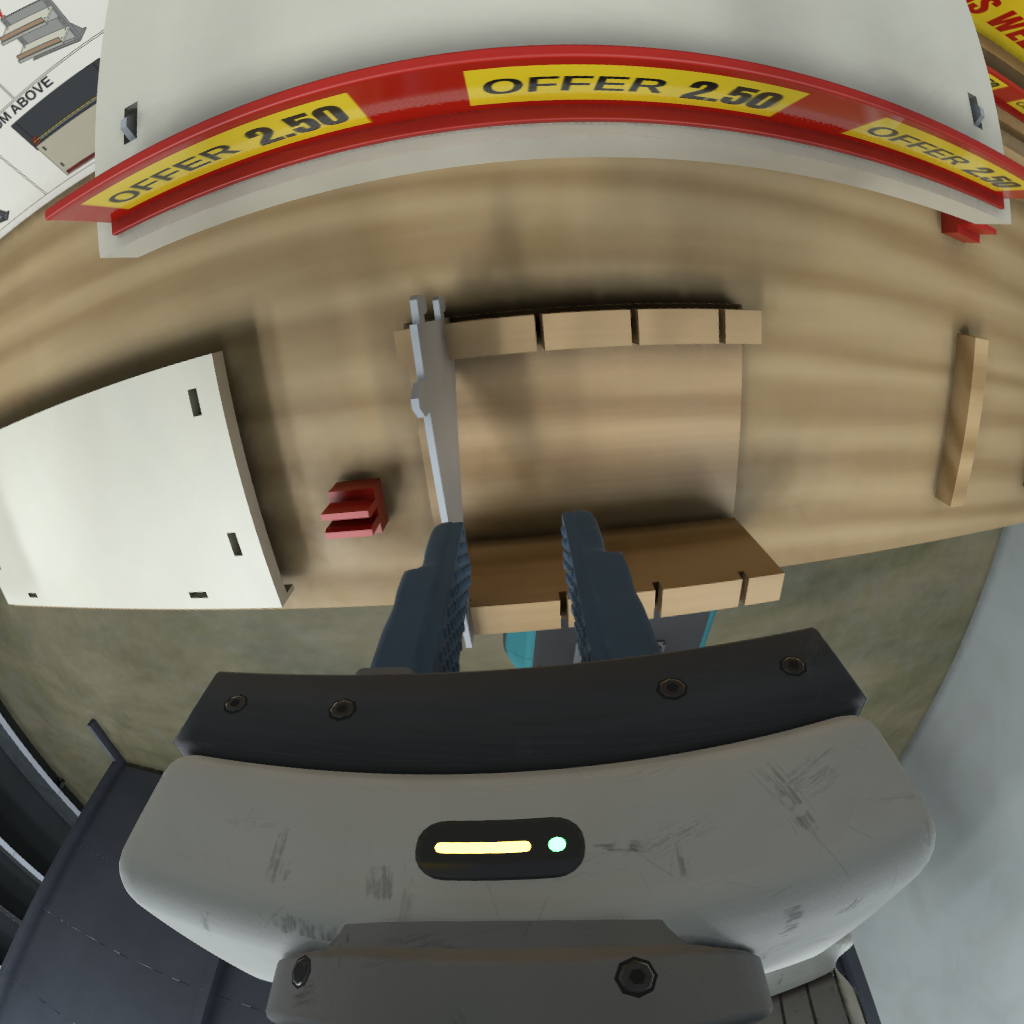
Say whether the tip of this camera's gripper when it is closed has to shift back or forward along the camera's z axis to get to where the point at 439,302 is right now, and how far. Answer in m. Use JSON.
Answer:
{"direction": "forward", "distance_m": 0.068}

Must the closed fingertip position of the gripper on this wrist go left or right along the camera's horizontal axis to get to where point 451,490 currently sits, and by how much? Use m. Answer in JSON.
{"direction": "left", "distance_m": 0.030}

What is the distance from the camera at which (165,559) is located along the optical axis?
0.29 metres

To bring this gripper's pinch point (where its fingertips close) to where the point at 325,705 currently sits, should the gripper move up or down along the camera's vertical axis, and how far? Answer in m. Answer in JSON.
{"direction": "down", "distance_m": 0.020}

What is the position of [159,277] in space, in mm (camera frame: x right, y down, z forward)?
(-235, -156, 242)

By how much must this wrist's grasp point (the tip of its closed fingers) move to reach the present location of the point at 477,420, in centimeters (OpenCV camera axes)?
(-2.1, -6.4, 11.9)

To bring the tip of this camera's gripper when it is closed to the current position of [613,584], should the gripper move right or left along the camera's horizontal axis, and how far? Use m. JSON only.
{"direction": "right", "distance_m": 0.024}

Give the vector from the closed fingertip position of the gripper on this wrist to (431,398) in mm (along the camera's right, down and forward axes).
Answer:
(-35, -58, 39)

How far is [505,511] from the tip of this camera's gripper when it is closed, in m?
0.14

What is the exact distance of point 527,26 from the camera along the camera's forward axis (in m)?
0.10

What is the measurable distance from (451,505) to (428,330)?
0.08 metres

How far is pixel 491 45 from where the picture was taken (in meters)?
0.10

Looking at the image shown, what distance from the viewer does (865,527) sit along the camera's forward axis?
320 millimetres

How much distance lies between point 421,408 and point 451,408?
6.5 cm

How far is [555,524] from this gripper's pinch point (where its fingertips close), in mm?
149

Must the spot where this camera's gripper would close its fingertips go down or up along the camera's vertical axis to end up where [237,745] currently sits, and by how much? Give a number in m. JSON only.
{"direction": "down", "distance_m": 0.026}

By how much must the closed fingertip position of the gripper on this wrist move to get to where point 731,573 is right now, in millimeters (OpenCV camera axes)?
(119, 23, 85)

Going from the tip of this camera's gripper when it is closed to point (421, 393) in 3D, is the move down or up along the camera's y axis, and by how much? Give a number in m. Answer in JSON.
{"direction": "up", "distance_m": 0.056}

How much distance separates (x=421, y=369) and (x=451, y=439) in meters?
0.06

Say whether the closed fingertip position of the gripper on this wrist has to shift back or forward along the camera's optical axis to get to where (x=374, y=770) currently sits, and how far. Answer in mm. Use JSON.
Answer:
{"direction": "back", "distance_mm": 104}
